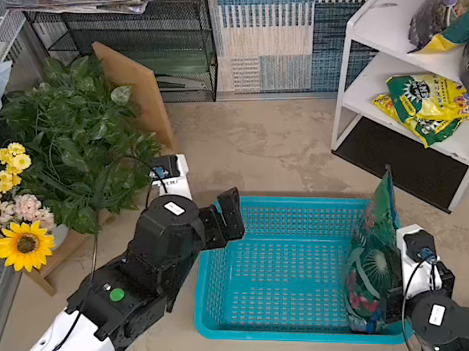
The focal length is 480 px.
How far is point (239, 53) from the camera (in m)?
1.171
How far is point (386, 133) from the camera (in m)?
0.948
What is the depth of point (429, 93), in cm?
90.4
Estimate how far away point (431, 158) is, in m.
0.904
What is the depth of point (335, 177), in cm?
107.3
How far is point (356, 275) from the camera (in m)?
0.797
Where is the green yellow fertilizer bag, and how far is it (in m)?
(432, 108), 0.898 m
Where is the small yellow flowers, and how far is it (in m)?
(15, 157), 0.712 m
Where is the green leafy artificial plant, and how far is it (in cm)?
(78, 133), 82.7 cm
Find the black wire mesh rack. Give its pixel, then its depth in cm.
(172, 37), 112.8 cm
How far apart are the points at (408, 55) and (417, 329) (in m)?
0.452
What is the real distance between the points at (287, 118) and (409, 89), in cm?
35.9
